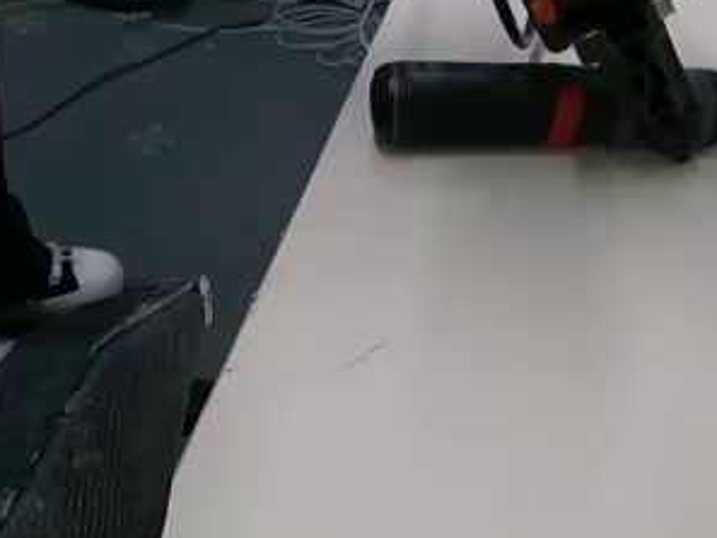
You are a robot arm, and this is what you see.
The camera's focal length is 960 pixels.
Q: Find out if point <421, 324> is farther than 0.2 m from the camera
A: yes
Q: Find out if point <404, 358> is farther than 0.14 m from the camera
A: yes
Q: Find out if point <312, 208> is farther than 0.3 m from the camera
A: yes
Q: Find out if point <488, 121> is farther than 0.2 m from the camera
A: yes
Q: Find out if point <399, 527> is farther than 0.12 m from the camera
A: yes
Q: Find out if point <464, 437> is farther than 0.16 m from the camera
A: yes
